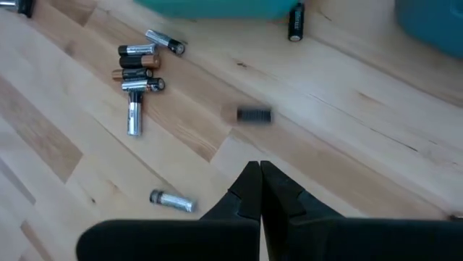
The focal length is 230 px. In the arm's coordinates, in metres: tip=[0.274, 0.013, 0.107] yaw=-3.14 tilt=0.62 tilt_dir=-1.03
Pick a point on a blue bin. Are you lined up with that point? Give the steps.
Blue bin: at (430, 18)
Going straight down, the gripper lands at: (288, 172)
Error right in the image ≈ 0.105 m
Error up in the image ≈ 0.107 m
Image right, in the arm's axes = (cos(yaw), sin(yaw)) = (cos(-3.14), sin(-3.14)) = (-1.000, -0.002)
Image up, in the arm's axes = (-sin(yaw), cos(yaw)) = (0.002, -1.000)
Move = error right × image right + error up × image up = 0.105 × (-1.000, -0.002) + 0.107 × (0.002, -1.000) = (-0.105, -0.107) m
Goal = tip + move = (0.274, 0.013) + (-0.105, -0.107) = (0.169, -0.094) m
Length of the move = √((-0.105)² + (-0.107)²) = 0.150 m
Lined up (within 0.02 m)? 0.150 ≥ 0.02, so no
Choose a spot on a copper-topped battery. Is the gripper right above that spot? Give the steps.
Copper-topped battery: at (147, 61)
Going straight down, the gripper lands at: (288, 172)
Error right in the image ≈ -0.150 m
Error up in the image ≈ 0.123 m
Image right, in the arm's axes = (cos(yaw), sin(yaw)) = (cos(-3.14), sin(-3.14)) = (-1.000, -0.002)
Image up, in the arm's axes = (-sin(yaw), cos(yaw)) = (0.002, -1.000)
Move = error right × image right + error up × image up = -0.150 × (-1.000, -0.002) + 0.123 × (0.002, -1.000) = (0.150, -0.123) m
Goal = tip + move = (0.274, 0.013) + (0.150, -0.123) = (0.424, -0.110) m
Length of the move = √(0.150² + (-0.123)²) = 0.194 m
Lined up (within 0.02 m)? 0.194 ≥ 0.02, so no
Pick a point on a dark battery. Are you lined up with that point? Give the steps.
Dark battery: at (296, 15)
Going straight down, the gripper lands at: (288, 172)
Error right in the image ≈ 0.014 m
Error up in the image ≈ 0.146 m
Image right, in the arm's axes = (cos(yaw), sin(yaw)) = (cos(-3.14), sin(-3.14)) = (-1.000, -0.002)
Image up, in the arm's axes = (-sin(yaw), cos(yaw)) = (0.002, -1.000)
Move = error right × image right + error up × image up = 0.014 × (-1.000, -0.002) + 0.146 × (0.002, -1.000) = (-0.014, -0.146) m
Goal = tip + move = (0.274, 0.013) + (-0.014, -0.146) = (0.260, -0.133) m
Length of the move = √((-0.014)² + (-0.146)²) = 0.147 m
Lined up (within 0.02 m)? 0.147 ≥ 0.02, so no
